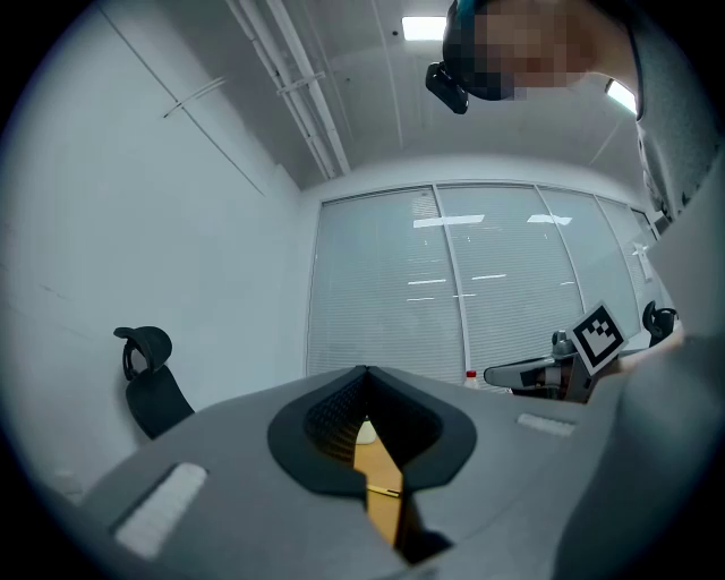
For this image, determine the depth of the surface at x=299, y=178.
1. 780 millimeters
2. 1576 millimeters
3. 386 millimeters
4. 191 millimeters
2
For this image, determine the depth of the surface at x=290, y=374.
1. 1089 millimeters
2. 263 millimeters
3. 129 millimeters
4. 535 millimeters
1
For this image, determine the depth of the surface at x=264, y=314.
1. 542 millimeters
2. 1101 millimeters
2
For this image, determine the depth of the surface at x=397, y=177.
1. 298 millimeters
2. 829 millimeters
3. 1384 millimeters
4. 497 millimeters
3
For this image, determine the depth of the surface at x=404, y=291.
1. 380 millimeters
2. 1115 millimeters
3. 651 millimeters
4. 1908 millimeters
2
